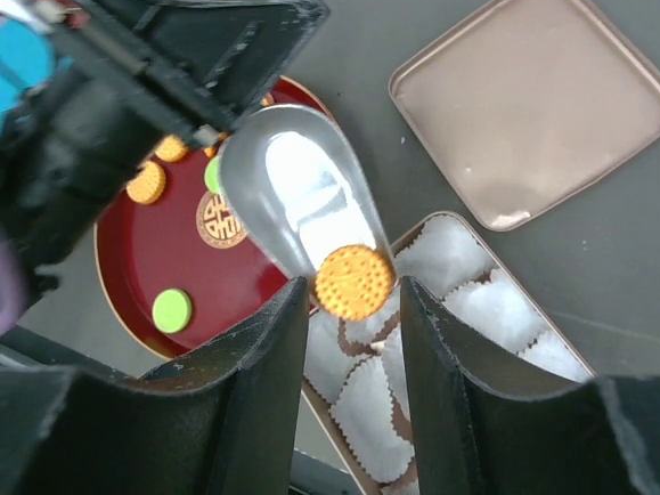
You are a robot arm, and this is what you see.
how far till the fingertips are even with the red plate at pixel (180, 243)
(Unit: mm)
Something like 209 millimetres.
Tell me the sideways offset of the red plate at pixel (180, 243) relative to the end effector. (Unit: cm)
That's 19.1 centimetres to the left.
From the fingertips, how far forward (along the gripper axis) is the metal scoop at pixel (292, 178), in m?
0.117 metres more.
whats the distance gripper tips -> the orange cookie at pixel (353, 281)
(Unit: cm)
Looks like 12.6 centimetres.
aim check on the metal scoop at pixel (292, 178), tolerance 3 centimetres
nope
